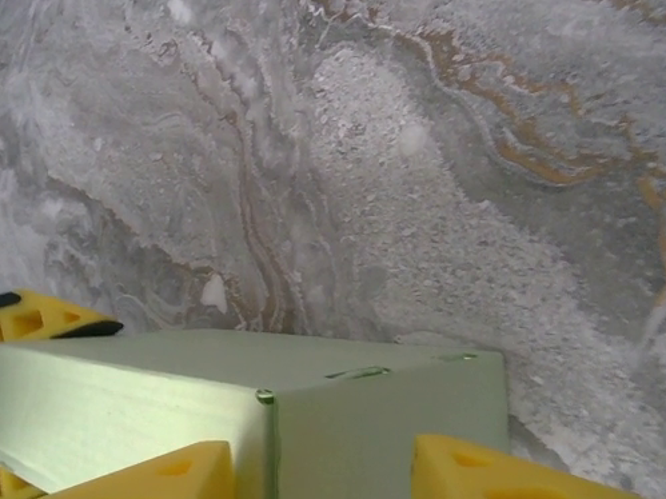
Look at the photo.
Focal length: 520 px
Need depth of the point at (655, 443) from the camera.
Options: 1.8 in | 2.6 in | 3.7 in | 5.4 in
Answer: 5.4 in
How far back is the point at (200, 39) relative to the point at (483, 111), as seen by the camera?
Options: 16.3 in | 4.7 in | 8.7 in | 30.5 in
Answer: 4.7 in
How far is the point at (64, 467) from where the picture was taken?
Options: 3.5 in | 7.9 in | 5.3 in
Answer: 5.3 in
